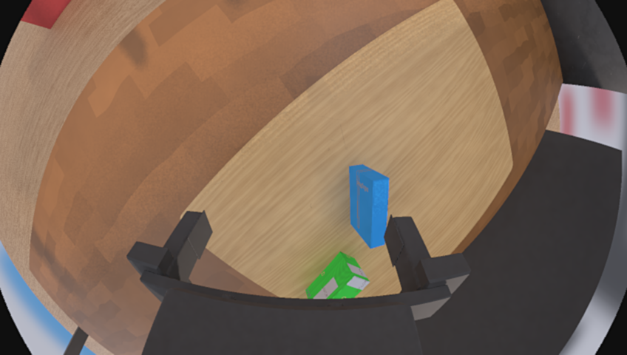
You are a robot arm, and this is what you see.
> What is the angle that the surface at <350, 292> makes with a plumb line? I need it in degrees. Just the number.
90
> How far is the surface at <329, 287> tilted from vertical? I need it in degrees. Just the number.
0
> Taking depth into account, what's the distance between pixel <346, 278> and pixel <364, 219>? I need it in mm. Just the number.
65
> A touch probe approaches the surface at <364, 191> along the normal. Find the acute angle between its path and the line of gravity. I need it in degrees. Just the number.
90
